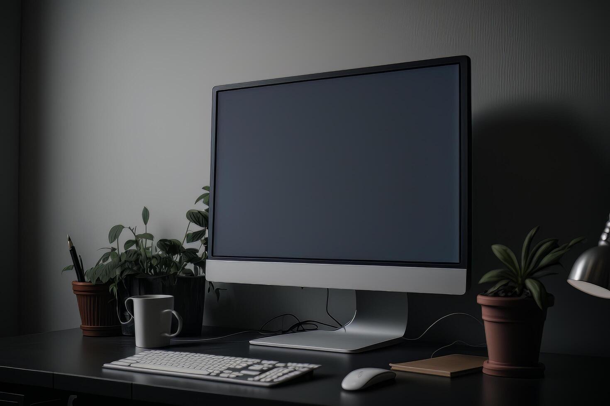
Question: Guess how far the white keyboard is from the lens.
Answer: 1.50 m

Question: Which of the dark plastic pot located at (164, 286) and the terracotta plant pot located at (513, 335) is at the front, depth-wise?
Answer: the terracotta plant pot

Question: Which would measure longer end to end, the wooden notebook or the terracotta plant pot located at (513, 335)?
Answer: the wooden notebook

